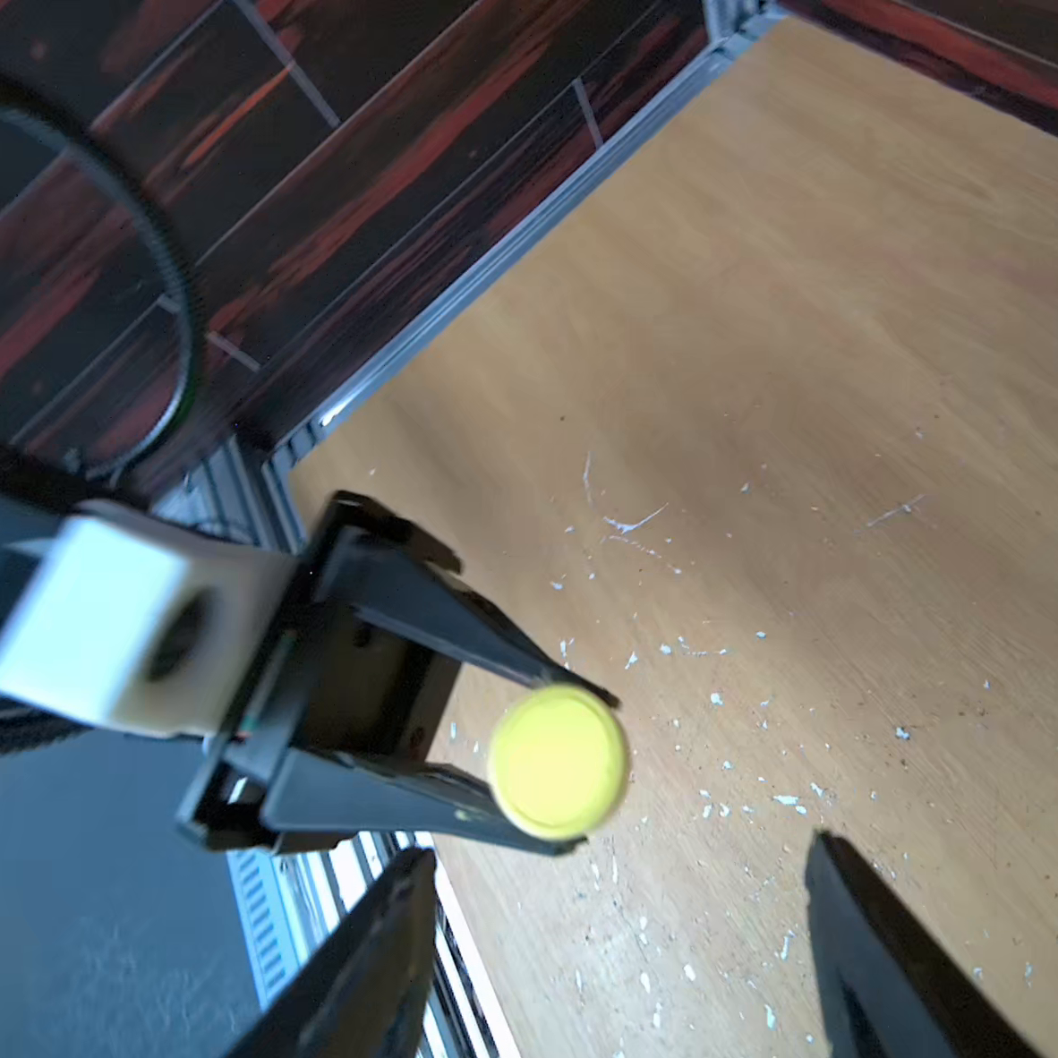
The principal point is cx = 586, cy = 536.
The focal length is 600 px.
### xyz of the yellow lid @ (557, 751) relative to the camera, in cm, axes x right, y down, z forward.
[-1.2, 4.9, 14.4]

